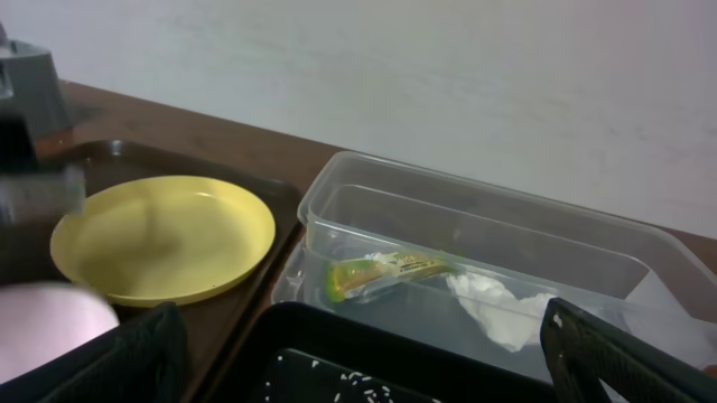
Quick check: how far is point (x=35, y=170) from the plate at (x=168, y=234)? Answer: Approximately 16.7 cm.
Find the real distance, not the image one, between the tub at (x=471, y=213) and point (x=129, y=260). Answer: Looks like 32.1 cm.
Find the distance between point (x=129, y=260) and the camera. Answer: 31.6 cm from the camera.
